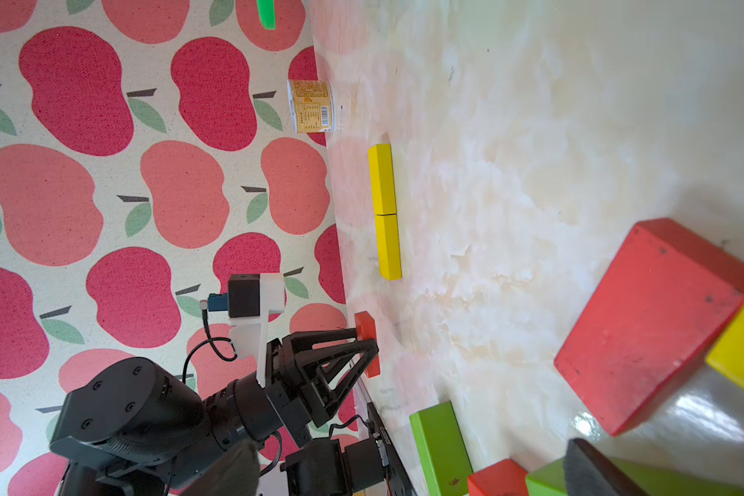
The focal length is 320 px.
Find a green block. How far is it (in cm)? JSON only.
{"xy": [435, 426], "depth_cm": 24.9}
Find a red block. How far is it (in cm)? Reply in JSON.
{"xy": [674, 287], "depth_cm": 8.4}
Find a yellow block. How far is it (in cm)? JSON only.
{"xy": [381, 152], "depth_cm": 29.5}
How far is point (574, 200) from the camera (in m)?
0.124
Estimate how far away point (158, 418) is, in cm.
23.4
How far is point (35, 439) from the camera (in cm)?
61.1
